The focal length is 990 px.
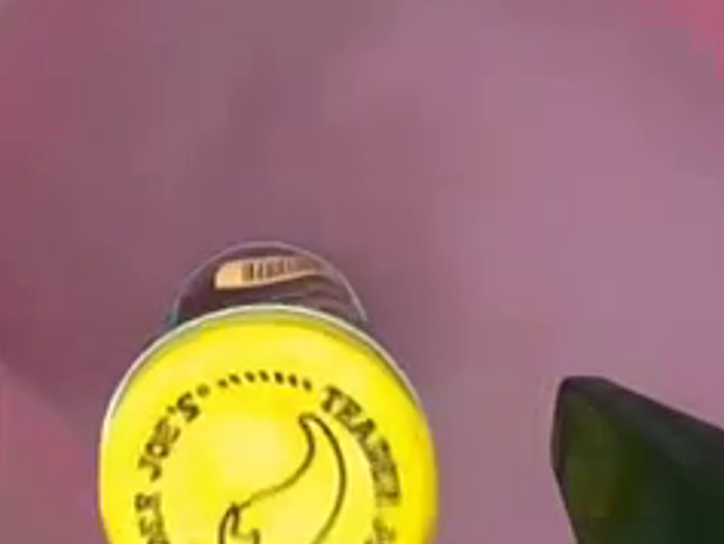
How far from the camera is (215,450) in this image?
0.14 metres

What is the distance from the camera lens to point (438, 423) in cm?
25.8

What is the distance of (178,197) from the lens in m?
0.24

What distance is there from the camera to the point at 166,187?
24.3cm

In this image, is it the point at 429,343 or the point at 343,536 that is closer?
the point at 343,536

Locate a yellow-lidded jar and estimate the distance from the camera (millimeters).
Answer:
[267, 484], 141 millimeters

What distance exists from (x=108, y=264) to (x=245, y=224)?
0.04 m

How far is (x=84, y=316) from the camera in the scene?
0.24m

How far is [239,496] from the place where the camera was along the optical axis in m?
0.14

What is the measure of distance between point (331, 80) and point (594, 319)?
8.8cm

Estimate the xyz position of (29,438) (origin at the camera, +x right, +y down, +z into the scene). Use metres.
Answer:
(-0.081, 0.041, 0.233)

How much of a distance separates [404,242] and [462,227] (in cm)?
1.5

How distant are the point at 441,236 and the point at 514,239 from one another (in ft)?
0.06

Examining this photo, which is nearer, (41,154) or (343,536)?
(343,536)

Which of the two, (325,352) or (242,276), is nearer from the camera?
(325,352)

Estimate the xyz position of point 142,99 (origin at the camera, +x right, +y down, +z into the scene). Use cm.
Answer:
(-5.5, -4.3, 24.0)

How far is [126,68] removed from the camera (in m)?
0.24

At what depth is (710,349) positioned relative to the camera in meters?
0.26
